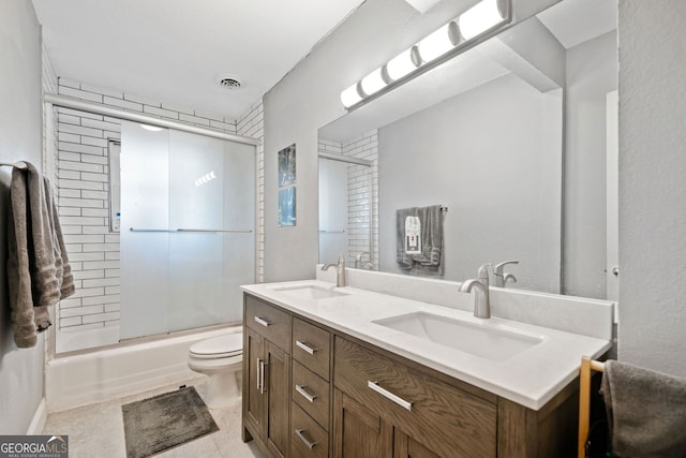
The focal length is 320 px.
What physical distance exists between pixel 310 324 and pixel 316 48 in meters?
1.93

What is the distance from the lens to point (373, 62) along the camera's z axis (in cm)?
179

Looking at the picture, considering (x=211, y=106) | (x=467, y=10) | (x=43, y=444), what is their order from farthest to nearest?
1. (x=211, y=106)
2. (x=43, y=444)
3. (x=467, y=10)

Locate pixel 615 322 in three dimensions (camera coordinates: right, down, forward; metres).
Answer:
(0.79, 0.27, 0.92)

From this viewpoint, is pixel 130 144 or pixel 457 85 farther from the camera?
pixel 130 144

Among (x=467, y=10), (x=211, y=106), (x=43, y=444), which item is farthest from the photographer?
(x=211, y=106)

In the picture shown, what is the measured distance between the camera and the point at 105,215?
9.68ft

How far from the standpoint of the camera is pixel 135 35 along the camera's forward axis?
2088 mm

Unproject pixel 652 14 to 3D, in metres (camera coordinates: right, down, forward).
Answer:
(0.80, -0.55, 0.82)

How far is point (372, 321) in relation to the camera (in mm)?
1131

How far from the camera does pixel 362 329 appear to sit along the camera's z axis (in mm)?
1013

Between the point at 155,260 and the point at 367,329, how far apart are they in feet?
7.71

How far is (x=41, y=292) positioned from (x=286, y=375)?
1.08 meters

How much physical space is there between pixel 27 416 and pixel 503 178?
2626 millimetres

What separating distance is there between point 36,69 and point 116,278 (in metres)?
1.82

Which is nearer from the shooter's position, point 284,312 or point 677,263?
point 677,263

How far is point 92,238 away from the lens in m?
2.89

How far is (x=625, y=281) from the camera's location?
84 centimetres

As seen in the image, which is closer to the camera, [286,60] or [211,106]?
[286,60]

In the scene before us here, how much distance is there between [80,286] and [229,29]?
254cm

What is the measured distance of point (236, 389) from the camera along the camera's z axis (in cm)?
226

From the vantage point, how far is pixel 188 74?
258 centimetres

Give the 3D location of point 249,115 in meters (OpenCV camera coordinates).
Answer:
(-0.97, -1.18, 3.28)
